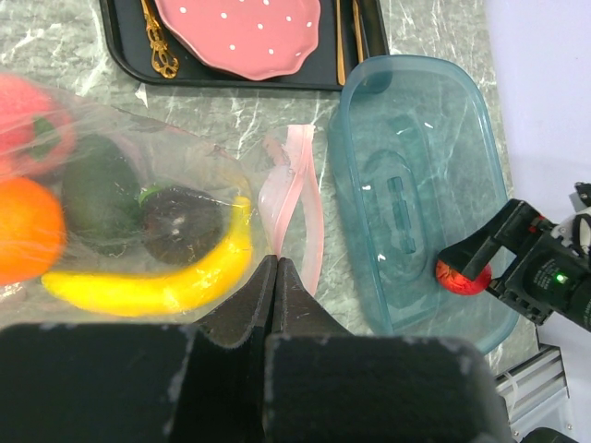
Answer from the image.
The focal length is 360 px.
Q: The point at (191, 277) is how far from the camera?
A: approx. 27.3 centimetres
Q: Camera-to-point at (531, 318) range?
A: approx. 41.2 centimetres
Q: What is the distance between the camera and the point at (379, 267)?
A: approx. 46.4 centimetres
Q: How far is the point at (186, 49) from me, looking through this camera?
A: approx. 35.7 centimetres
